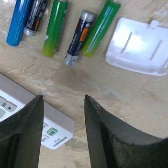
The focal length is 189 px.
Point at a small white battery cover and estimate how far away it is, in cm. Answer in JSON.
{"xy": [143, 47], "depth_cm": 14.3}
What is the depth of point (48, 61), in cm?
15.9
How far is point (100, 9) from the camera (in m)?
0.131
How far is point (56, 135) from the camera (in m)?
0.181
